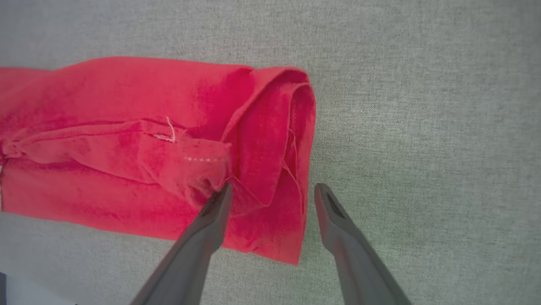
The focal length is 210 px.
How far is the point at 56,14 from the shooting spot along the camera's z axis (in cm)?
17.8

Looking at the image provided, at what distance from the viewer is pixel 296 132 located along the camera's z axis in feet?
0.384

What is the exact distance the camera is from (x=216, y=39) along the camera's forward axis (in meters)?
0.144

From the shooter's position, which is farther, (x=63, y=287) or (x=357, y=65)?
(x=63, y=287)

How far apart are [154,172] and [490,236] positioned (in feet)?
0.660

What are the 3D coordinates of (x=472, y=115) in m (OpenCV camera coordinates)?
(0.117, -0.021, 0.116)

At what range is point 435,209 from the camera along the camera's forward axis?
4.68 inches

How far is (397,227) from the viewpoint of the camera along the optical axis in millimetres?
123

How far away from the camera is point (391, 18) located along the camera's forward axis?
0.125 meters

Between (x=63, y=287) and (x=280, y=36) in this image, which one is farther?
(x=63, y=287)

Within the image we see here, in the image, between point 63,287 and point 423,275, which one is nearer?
point 423,275

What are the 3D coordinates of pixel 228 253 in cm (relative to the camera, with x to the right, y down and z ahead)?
(-2.9, 7.2, 14.6)

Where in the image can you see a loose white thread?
[173, 137]

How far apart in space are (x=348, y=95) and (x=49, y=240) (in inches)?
11.54

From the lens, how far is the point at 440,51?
12.0 cm

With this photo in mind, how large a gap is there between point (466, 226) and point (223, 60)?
18.1 centimetres

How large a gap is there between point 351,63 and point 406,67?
0.105ft

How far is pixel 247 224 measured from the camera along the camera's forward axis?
5.04 inches
